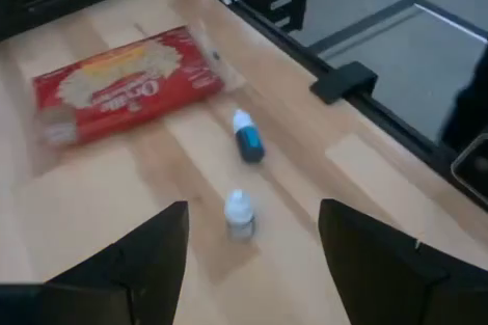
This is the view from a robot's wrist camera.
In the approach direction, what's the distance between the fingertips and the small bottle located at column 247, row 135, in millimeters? 154 millimeters
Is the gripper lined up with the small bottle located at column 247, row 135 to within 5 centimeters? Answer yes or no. yes
